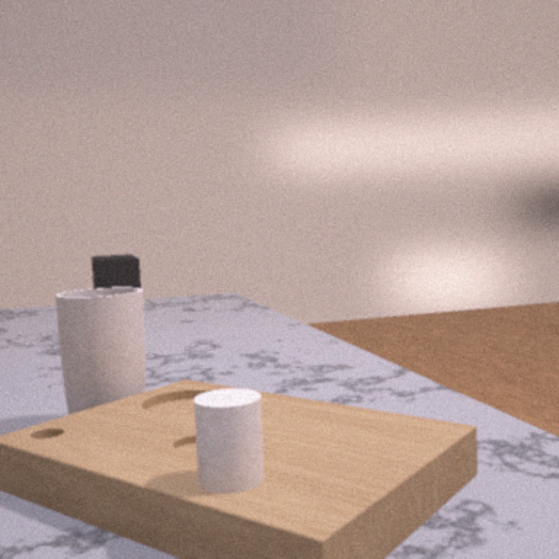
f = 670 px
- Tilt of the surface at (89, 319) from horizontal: 90 degrees
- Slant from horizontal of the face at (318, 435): 0 degrees
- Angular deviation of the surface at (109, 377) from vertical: 3 degrees
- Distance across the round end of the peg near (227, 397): 3 cm
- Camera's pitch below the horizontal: 5 degrees
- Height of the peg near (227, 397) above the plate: 4 cm
